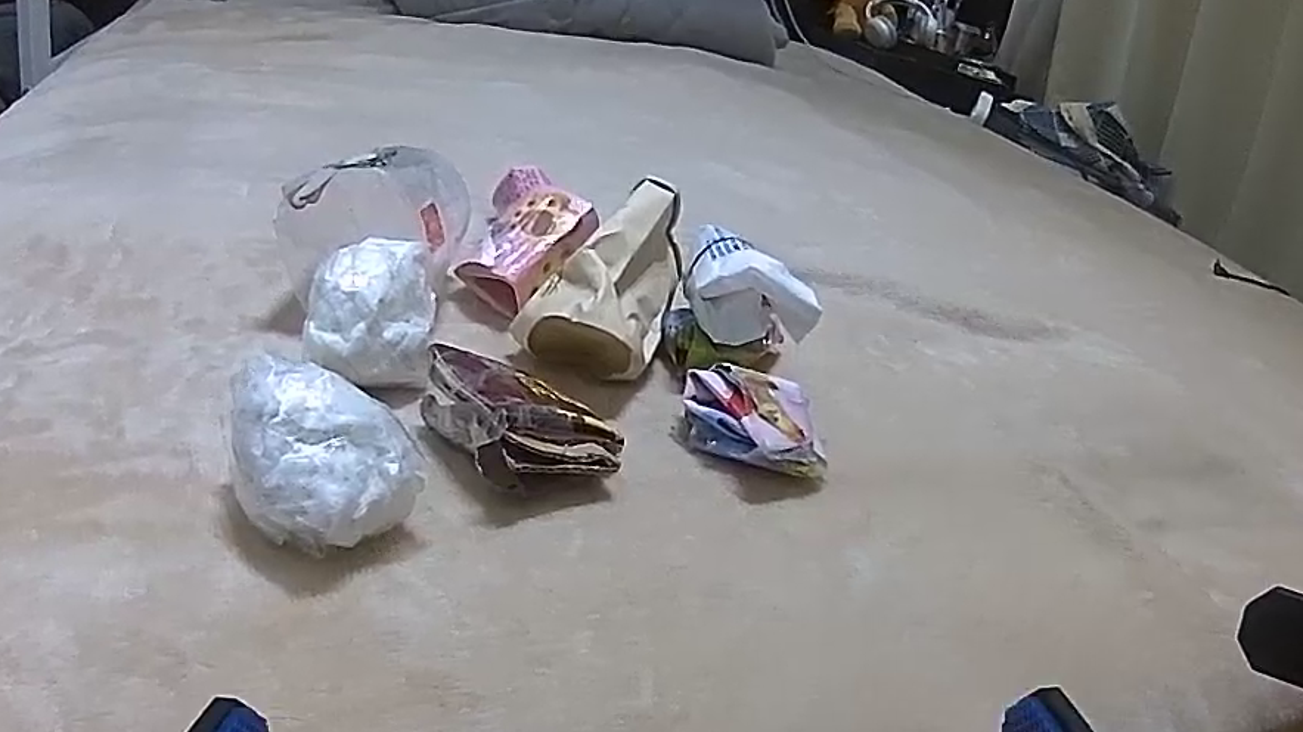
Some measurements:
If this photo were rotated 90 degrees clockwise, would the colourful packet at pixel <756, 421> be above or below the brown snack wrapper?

Below

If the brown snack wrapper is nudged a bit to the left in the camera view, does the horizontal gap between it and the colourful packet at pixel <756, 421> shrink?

No

